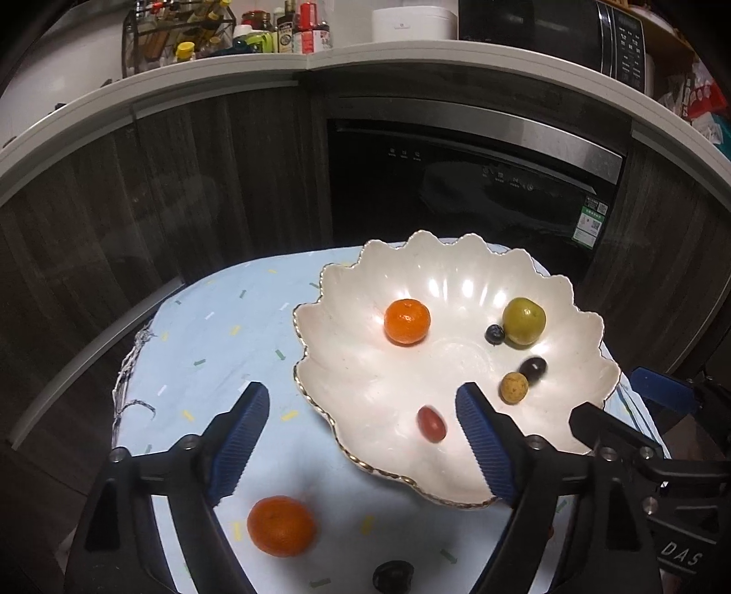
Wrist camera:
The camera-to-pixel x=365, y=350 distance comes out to 26.6 centimetres.
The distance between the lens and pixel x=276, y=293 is 34.1 centimetres.
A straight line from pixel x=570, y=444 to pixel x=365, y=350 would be 20.1 centimetres long.
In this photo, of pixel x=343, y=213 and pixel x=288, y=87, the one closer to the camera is pixel x=288, y=87.
